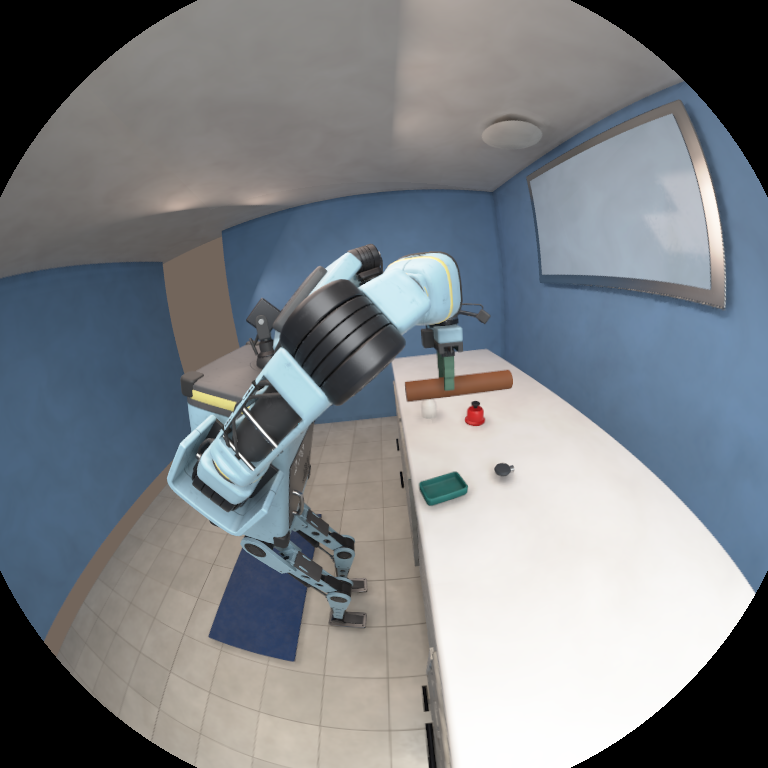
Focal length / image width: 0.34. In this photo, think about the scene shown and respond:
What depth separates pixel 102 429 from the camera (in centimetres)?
140.7

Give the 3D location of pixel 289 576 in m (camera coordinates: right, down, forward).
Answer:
(-0.567, 1.155, 1.170)

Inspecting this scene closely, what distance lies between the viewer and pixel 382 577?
3.885 feet

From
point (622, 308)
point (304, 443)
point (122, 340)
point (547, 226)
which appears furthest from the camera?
point (122, 340)

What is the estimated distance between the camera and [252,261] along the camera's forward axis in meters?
2.342

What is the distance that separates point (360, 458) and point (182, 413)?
2.592 m

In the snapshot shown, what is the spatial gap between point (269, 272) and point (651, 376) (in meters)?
3.282

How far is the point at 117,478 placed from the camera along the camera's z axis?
1475 millimetres

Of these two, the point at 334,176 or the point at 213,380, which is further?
the point at 334,176

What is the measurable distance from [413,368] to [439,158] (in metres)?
1.695

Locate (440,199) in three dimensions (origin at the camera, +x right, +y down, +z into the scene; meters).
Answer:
(0.590, -1.926, 2.163)

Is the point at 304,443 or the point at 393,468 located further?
the point at 393,468

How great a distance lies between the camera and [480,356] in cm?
177.4

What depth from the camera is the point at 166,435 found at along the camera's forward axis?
7.816 feet

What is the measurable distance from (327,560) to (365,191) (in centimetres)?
312.8

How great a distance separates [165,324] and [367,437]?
305.2cm

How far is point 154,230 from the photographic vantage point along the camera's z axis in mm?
1395

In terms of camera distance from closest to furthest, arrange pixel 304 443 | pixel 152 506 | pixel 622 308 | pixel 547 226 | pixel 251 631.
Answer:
1. pixel 304 443
2. pixel 251 631
3. pixel 622 308
4. pixel 547 226
5. pixel 152 506

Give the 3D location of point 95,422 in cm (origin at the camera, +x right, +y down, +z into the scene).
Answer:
(-279.5, 37.3, 132.7)

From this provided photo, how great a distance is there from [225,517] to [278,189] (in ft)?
7.812

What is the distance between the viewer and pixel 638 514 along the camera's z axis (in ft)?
1.219

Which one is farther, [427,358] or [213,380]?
[427,358]

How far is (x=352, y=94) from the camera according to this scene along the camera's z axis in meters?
0.657
